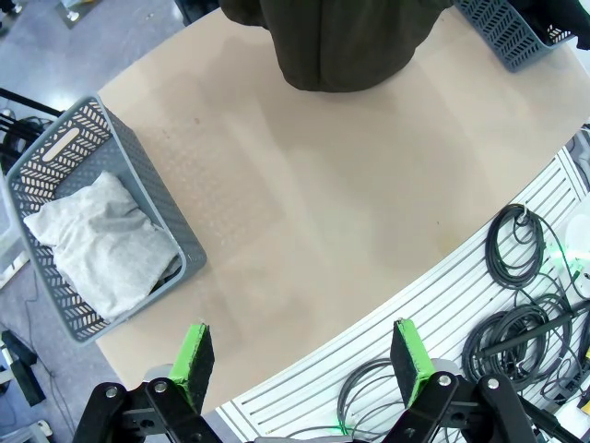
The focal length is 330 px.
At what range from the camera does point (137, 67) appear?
0.526m

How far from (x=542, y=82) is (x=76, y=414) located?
2362 mm

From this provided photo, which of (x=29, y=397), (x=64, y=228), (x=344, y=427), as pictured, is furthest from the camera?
(x=29, y=397)

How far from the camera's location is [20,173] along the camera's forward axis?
1.337 ft

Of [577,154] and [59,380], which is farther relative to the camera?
[59,380]

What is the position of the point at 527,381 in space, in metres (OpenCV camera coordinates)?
(0.544, 0.366, 0.575)

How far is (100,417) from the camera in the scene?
3.32 inches

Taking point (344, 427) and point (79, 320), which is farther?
point (344, 427)

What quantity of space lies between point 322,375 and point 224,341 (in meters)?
0.242

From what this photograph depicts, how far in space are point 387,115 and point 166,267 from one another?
1.355 feet

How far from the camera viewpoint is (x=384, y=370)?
2.027 ft

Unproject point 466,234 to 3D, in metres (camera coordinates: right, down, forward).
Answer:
(0.280, 0.018, 0.494)

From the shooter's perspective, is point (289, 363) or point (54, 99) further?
point (54, 99)

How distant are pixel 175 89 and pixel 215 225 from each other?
24.8 cm

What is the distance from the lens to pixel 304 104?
51.2cm

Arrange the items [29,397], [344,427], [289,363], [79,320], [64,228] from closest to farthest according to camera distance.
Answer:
[64,228]
[79,320]
[289,363]
[344,427]
[29,397]

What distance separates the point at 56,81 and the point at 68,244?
1755 mm

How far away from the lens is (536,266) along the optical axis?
2.011 ft

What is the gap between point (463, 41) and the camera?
0.514 metres

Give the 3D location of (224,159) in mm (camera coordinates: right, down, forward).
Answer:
(-109, -101, 510)

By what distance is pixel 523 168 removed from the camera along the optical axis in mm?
497

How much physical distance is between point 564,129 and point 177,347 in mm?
840

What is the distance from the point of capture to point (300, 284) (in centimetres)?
49.6
